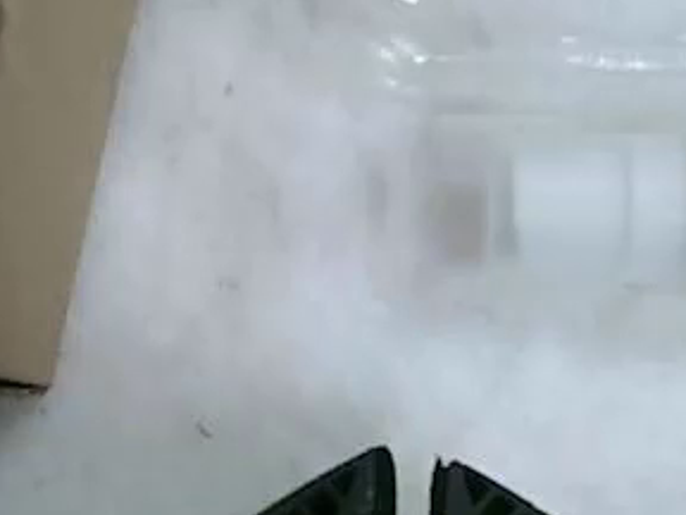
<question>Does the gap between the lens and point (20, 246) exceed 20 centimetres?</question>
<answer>No</answer>
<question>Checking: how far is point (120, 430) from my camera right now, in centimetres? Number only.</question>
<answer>14.2</answer>
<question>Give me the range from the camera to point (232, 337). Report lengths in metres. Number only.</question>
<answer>0.144</answer>
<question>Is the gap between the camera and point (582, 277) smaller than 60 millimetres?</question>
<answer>No</answer>
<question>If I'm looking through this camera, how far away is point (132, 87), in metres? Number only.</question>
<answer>0.150</answer>
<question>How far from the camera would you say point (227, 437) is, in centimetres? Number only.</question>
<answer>14.1</answer>
